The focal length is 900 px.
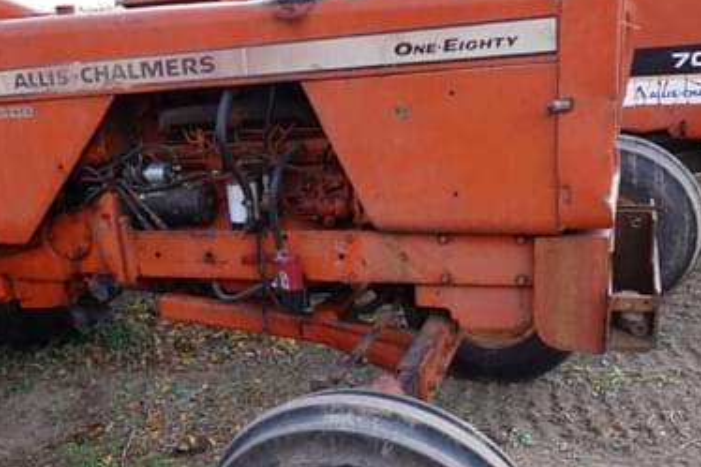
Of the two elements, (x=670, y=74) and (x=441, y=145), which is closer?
(x=441, y=145)

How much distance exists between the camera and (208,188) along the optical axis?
2.85 meters

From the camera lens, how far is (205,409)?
3.73m

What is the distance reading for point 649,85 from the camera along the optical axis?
17.3 feet

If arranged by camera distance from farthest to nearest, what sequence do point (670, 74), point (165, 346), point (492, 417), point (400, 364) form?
point (670, 74), point (165, 346), point (492, 417), point (400, 364)

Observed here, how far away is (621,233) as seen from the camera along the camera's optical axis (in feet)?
9.66

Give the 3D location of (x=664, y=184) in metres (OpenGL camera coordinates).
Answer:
(1.55, 0.24, -4.57)

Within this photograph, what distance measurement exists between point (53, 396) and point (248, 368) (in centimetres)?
89

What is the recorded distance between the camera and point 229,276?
9.36ft

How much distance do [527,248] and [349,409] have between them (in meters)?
0.74

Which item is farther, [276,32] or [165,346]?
[165,346]

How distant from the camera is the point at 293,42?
2.47 metres

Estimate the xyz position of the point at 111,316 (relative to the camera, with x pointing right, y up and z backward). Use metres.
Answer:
(-1.24, -0.43, -4.55)

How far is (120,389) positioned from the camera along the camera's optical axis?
397 cm

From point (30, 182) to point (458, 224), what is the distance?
1373 millimetres

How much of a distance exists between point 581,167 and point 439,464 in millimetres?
858

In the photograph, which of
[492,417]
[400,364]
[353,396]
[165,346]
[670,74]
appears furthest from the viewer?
[670,74]

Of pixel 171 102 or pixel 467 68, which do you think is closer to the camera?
pixel 467 68

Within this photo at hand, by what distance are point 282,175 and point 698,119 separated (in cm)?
341

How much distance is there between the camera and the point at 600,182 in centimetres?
234

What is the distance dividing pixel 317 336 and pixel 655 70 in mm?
3214

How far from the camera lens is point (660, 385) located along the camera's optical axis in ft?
12.5

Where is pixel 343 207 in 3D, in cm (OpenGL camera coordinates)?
(-2, 8, -273)
